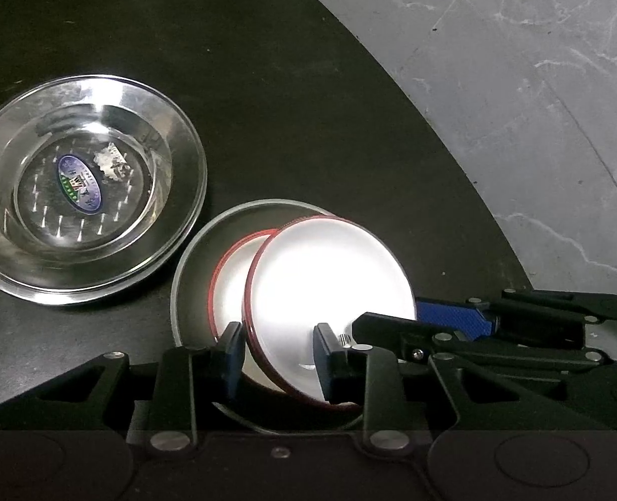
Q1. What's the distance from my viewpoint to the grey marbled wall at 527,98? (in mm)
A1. 307 millimetres

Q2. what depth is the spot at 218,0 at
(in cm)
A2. 35.7 centimetres

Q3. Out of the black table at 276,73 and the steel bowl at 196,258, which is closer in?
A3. the steel bowl

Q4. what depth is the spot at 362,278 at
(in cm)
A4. 18.2 centimetres

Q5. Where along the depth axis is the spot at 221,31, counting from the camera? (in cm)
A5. 33.1 centimetres

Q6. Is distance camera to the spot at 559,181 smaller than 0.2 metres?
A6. nope

